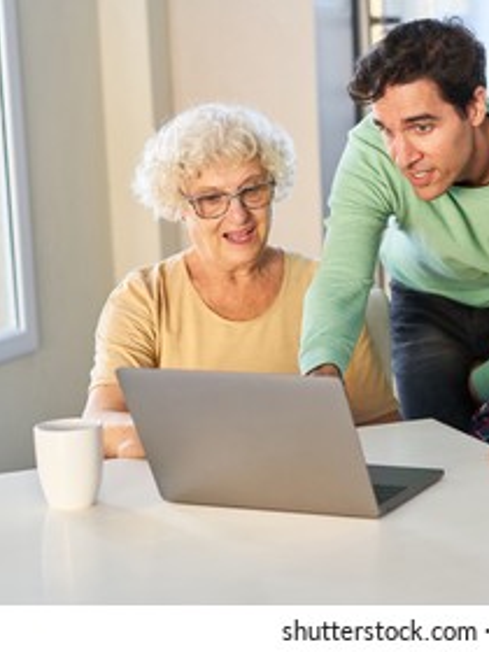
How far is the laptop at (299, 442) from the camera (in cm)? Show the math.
Endpoints: (142, 446), (444, 471)
Physical size ~ 33.9 cm
Apparent size = sqrt((444 - 142)**2 + (471 - 446)**2) = 303 px
Focal length ~ 1550 px
Distance = focal length * physical size / apparent size = 1550 * 33.9 / 303 = 173.4 cm
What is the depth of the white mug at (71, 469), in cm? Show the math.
Endpoints: (67, 418), (67, 510)
Physical size ~ 10.7 cm
Apparent size = 510 - 418 = 92 px
Distance = focal length * physical size / apparent size = 1550 * 10.7 / 92 = 180.3 cm
